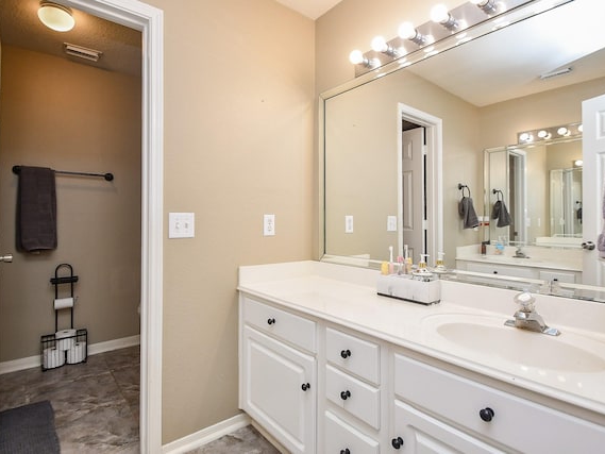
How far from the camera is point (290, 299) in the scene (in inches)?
60.2

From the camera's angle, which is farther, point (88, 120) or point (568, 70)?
point (88, 120)

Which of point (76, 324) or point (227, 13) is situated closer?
point (227, 13)

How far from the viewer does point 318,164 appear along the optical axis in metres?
2.15

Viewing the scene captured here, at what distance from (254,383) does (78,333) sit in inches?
76.3

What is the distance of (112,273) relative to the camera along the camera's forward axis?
301cm

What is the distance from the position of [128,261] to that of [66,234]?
53cm

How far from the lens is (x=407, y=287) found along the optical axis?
148 cm

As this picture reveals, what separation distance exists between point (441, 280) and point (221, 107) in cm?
140

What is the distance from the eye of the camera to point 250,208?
6.20 ft

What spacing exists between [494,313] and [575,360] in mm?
334

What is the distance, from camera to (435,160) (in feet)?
5.39

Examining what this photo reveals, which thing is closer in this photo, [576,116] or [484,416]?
[484,416]

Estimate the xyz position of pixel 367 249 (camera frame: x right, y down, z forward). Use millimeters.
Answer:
(374, 129, 1937)

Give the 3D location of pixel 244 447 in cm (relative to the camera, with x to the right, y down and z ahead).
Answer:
(-29, 111, 169)

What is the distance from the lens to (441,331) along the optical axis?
1201 millimetres

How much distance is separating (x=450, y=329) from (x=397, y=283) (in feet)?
1.13

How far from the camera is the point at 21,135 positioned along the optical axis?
2587 millimetres

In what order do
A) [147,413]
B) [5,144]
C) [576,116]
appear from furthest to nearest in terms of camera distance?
[5,144]
[147,413]
[576,116]

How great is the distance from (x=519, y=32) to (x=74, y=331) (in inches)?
136

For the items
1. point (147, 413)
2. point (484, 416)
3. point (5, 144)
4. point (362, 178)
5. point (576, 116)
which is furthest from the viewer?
point (5, 144)

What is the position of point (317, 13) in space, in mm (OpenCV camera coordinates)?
(94, -1349, 2119)

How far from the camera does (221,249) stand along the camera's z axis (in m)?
1.79
